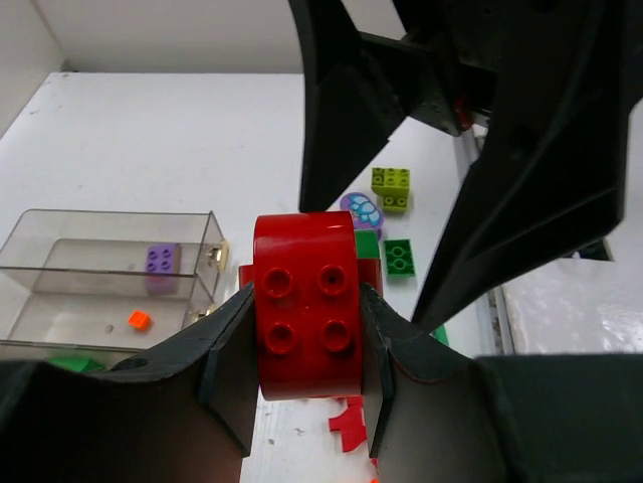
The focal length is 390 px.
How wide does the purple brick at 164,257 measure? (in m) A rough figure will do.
0.04 m.
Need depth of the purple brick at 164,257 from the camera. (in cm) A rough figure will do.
45 cm.
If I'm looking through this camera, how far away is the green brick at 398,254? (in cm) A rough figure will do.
45 cm.
